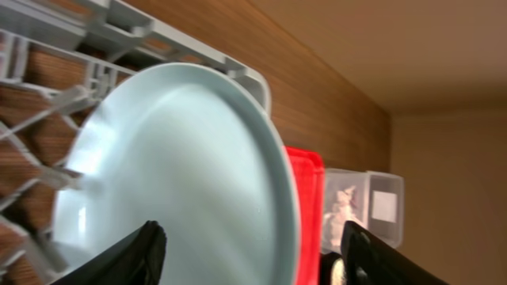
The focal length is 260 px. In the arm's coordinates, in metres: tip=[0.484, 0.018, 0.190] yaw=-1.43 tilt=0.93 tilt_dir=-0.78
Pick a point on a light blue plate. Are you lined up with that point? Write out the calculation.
Light blue plate: pixel (182, 174)
Spot straight below the gripper: (115, 193)
Gap right in the picture ≈ 0.017 m
Gap up in the picture ≈ 0.018 m
Picture right, in the arm's axes = (cos(yaw), sin(yaw)) = (cos(-1.43), sin(-1.43)) = (0.140, -0.990)
Picture up, in the arm's axes = (-sin(yaw), cos(yaw)) = (0.990, 0.140)
Move = gap right × picture right + gap up × picture up = 0.017 × (0.140, -0.990) + 0.018 × (0.990, 0.140) = (0.020, -0.014) m
New position = tip + move = (0.484, 0.018) + (0.020, -0.014) = (0.504, 0.004) m
Length of the move = √(0.020² + (-0.014)²) = 0.024 m
Lined up (within 0.02 m)? 0.024 ≥ 0.02, so no
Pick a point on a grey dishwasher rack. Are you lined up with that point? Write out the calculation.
Grey dishwasher rack: pixel (119, 39)
Spot straight below the gripper: (115, 193)
Gap right in the picture ≈ -0.002 m
Gap up in the picture ≈ 0.115 m
Picture right, in the arm's axes = (cos(yaw), sin(yaw)) = (cos(-1.43), sin(-1.43)) = (0.140, -0.990)
Picture up, in the arm's axes = (-sin(yaw), cos(yaw)) = (0.990, 0.140)
Move = gap right × picture right + gap up × picture up = -0.002 × (0.140, -0.990) + 0.115 × (0.990, 0.140) = (0.114, 0.018) m
New position = tip + move = (0.484, 0.018) + (0.114, 0.018) = (0.598, 0.036) m
Length of the move = √(0.114² + 0.018²) = 0.115 m
Lined up (within 0.02 m)? 0.115 ≥ 0.02, so no
